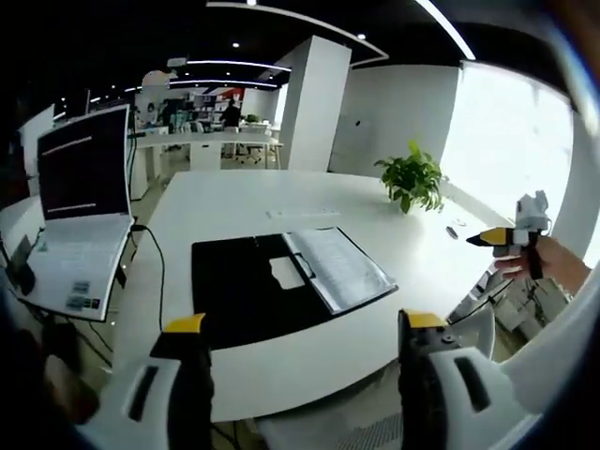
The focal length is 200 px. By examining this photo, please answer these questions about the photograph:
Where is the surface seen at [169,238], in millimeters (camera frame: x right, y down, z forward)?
(-397, 40, 490)

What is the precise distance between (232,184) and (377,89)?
130.55 inches

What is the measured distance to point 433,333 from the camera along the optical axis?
0.071 metres

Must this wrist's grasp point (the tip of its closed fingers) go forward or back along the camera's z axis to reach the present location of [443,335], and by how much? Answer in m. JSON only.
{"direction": "back", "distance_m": 0.049}

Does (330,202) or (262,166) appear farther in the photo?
(262,166)

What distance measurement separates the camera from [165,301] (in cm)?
32.1

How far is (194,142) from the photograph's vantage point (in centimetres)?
196.3

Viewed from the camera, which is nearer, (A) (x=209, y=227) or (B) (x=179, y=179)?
(A) (x=209, y=227)

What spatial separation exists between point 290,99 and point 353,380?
3.398m

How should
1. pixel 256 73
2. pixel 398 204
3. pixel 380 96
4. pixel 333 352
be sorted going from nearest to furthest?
pixel 333 352 < pixel 398 204 < pixel 380 96 < pixel 256 73

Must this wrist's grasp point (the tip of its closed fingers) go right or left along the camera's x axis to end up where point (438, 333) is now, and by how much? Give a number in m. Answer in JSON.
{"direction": "right", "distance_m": 0.064}

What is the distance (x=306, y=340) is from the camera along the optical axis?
323 mm

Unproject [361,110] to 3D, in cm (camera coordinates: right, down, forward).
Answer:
(109.1, -214.4, 313.0)

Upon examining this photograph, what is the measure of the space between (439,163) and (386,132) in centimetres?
106.2

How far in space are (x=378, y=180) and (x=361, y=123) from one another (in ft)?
7.421

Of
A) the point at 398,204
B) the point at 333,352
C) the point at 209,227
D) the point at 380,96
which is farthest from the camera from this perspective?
the point at 380,96

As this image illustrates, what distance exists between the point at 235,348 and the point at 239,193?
2.229 ft

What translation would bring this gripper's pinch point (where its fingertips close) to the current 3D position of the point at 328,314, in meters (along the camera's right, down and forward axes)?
(0.051, 0.129, 0.268)

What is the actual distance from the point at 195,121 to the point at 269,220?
4.076 meters

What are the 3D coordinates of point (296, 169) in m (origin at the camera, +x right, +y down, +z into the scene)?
(-0.099, -0.906, 3.121)

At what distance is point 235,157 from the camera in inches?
169.34

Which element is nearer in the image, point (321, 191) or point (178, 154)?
point (321, 191)

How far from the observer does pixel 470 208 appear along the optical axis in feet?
5.627

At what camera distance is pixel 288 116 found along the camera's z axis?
9.354 feet

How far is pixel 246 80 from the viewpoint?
5251mm

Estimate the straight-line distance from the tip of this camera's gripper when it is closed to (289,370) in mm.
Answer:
239

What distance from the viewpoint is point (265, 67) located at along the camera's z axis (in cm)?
465.2
